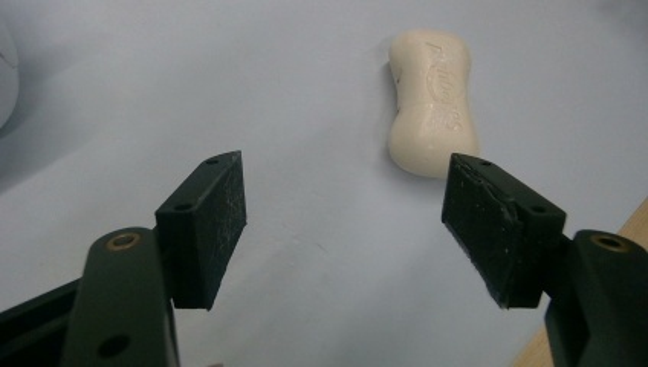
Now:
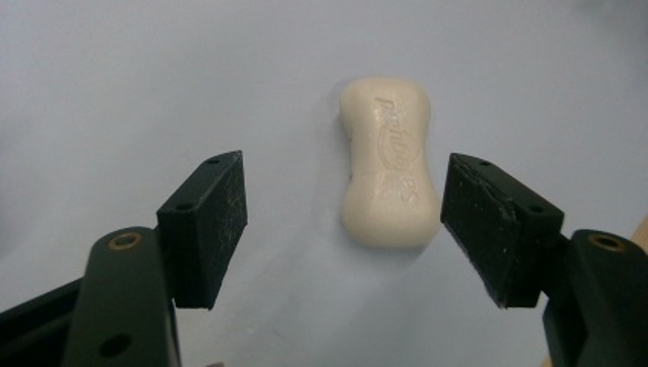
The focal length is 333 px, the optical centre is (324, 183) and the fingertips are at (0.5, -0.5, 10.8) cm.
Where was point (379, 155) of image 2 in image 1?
[428, 89]
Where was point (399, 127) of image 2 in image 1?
[446, 68]
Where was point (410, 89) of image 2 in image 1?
[455, 40]
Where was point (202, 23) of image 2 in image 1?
out of view
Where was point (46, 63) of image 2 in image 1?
out of view
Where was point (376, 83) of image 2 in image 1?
[426, 32]
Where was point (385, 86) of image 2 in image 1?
[434, 35]
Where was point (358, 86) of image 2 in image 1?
[409, 34]
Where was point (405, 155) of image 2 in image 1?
[451, 92]
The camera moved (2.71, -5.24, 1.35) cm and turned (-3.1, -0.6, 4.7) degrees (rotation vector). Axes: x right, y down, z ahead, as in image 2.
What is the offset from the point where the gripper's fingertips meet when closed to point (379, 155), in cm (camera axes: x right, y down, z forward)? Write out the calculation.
Same point in image 1: (428, 89)
Lens distortion: small
With the camera's turn undone = (428, 89) rotated by (3.1, 0.6, -4.7) degrees = (425, 60)
Shift in y = 60 - 155 = -95 px
Pixels from centre = 60 - 183 = -123 px
Depth = (focal length * move down - pixels from centre * move ahead) / shift = (333 * (-5.24) - (-123) * 1.35) / (-95) = (-1744.92 - (-166.05)) / (-95) = -1578.87 / (-95) = 16.6 cm
Right of the camera = (x - centre x) * depth / focal length = (379 - 324) * 16.6 / 333 = 2.7 cm
Down from the camera = (y - centre y) * depth / focal length = (155 - 183) * 16.6 / 333 = -1.4 cm
From the fingertips = (right, down, depth) - fingertips = (2.7, -1.4, 16.6) - (0.5, -0.5, 10.8) = (2.2, -0.9, 5.8) cm
Between the fingers? no
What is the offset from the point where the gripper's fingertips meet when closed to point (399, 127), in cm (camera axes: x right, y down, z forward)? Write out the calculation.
Same point in image 1: (446, 68)
Lens distortion: small
With the camera's turn undone = (446, 68) rotated by (3.1, 0.6, -4.7) degrees = (442, 37)
Shift in y = 37 - 127 = -90 px
Pixels from centre = 37 - 183 = -146 px
Depth = (focal length * move down - pixels from centre * move ahead) / shift = (333 * (-5.24) - (-146) * 1.35) / (-90) = (-1744.92 - (-197.1)) / (-90) = -1547.82 / (-90) = 17.2 cm
Right of the camera = (x - centre x) * depth / focal length = (399 - 324) * 17.2 / 333 = 3.9 cm
Down from the camera = (y - centre y) * depth / focal length = (127 - 183) * 17.2 / 333 = -2.9 cm
From the fingertips = (right, down, depth) - fingertips = (3.9, -2.9, 17.2) - (0.5, -0.5, 10.8) = (3.4, -2.4, 6.4) cm
Between the fingers? no
